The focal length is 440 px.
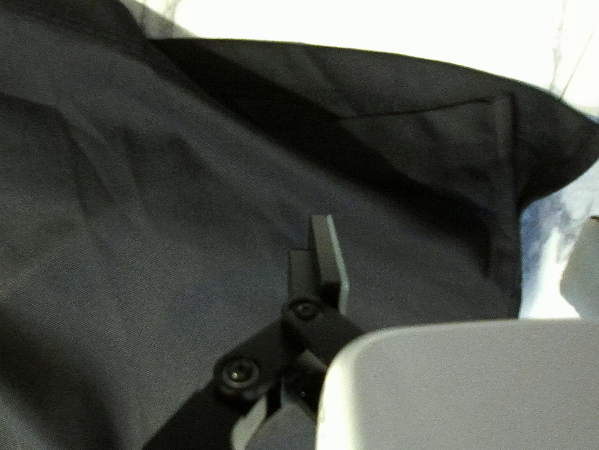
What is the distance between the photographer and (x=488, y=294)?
220 mm

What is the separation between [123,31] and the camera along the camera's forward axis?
0.196 meters

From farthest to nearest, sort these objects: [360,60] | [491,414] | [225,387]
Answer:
[360,60], [225,387], [491,414]

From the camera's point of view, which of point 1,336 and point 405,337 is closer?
point 405,337

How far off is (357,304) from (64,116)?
6.66 inches

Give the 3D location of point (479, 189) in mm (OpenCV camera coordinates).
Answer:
(84, -17, 210)

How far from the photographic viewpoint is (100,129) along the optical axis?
204 mm

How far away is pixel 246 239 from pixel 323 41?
99mm

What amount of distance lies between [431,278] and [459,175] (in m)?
0.051

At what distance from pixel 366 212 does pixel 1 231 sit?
179 mm

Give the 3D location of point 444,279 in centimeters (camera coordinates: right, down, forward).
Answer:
(7.0, 2.6, 21.9)

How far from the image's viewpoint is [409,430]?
0.208 feet

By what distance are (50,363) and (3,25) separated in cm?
16.2

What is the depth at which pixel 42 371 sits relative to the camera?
0.215 m

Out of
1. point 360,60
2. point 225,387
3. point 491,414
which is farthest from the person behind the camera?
point 360,60

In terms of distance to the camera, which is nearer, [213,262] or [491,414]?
[491,414]

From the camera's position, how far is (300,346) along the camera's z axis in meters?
0.096

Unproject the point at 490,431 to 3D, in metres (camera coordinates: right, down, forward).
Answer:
(0.026, 0.028, 0.062)

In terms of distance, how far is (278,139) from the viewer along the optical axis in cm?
20.6

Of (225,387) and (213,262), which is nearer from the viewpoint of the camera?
(225,387)

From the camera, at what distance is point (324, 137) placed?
0.676 ft

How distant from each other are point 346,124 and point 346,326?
0.416 ft

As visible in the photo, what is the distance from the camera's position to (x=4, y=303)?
211mm
